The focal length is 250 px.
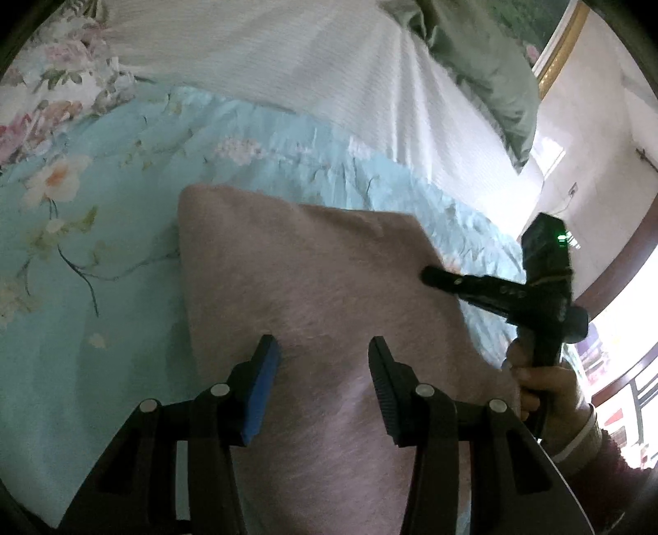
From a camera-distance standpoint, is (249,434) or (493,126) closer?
(249,434)

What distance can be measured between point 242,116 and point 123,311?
330mm

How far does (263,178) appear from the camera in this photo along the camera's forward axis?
0.908 ft

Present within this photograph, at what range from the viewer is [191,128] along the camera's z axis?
0.852 feet

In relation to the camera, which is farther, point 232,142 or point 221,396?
point 232,142

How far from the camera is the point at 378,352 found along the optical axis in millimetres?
104

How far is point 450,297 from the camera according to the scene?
0.204 meters

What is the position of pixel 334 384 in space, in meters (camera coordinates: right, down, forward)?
(0.005, 0.056, 0.129)

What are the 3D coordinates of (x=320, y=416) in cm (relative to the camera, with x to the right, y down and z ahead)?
(-0.2, 6.9, 11.7)

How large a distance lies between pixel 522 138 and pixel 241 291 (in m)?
0.844

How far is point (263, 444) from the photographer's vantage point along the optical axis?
10.2 centimetres

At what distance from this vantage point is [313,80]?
34.8 cm

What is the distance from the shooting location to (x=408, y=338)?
16.8cm

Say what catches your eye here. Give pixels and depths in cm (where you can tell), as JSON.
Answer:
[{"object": "pink garment", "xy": [313, 280], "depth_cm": 16.9}, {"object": "bed", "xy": [82, 288]}]

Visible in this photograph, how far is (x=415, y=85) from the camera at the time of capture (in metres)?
0.387

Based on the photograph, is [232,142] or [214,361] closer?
[214,361]

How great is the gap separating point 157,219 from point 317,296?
0.503ft

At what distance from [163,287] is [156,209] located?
83 mm
